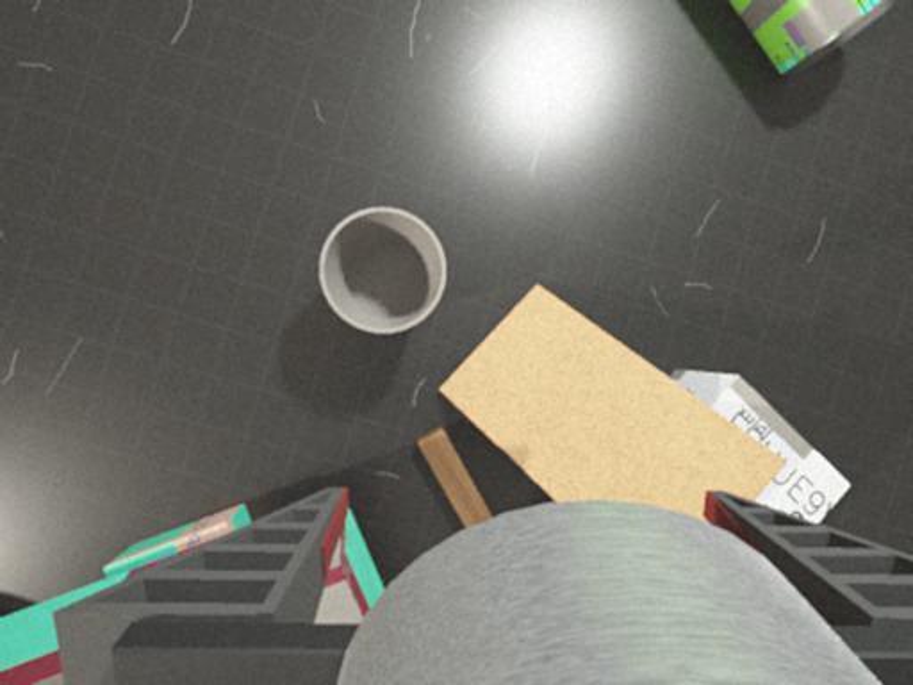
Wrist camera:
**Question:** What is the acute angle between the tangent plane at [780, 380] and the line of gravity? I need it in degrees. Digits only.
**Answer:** 90

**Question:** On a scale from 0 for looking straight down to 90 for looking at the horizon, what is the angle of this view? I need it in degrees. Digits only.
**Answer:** 5

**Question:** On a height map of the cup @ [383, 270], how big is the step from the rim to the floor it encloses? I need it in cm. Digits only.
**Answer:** 3.9

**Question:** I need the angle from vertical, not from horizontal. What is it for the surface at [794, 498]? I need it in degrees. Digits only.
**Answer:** 90

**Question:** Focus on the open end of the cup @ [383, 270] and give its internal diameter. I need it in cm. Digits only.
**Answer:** 4.7

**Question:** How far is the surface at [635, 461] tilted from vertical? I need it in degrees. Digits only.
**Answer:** 55

